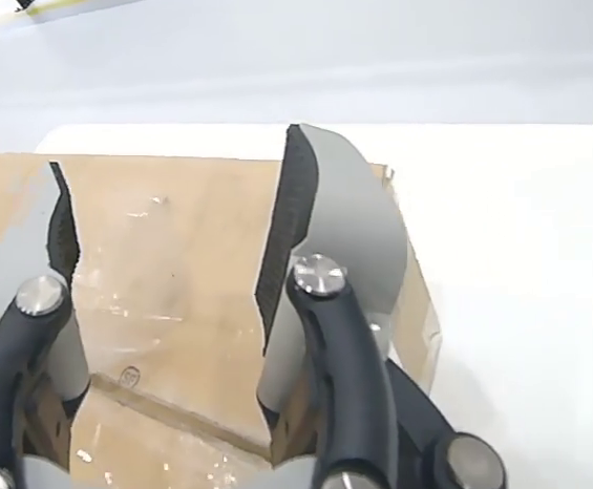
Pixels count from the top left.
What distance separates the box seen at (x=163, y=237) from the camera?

approx. 24.8 centimeters

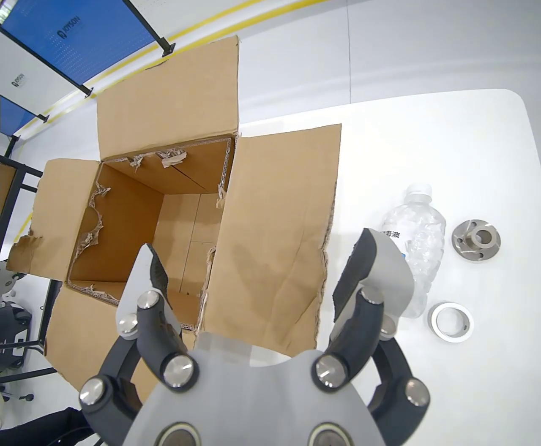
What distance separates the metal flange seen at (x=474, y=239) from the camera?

approx. 24.6 centimeters

